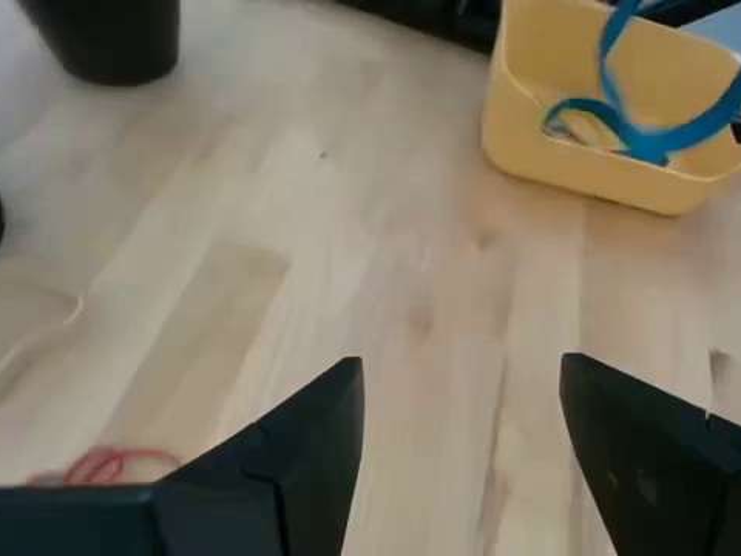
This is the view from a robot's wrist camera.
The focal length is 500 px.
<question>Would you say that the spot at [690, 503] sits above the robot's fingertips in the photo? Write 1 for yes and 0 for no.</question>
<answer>0</answer>
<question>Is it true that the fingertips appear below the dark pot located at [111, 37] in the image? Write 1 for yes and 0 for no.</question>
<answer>1</answer>
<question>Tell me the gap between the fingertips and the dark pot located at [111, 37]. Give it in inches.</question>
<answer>13 inches</answer>
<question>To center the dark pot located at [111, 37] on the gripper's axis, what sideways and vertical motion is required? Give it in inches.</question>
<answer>8 inches left; 4 inches up</answer>
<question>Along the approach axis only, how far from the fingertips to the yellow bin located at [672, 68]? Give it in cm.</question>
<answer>36 centimetres</answer>
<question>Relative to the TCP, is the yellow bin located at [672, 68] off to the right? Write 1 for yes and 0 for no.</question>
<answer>1</answer>
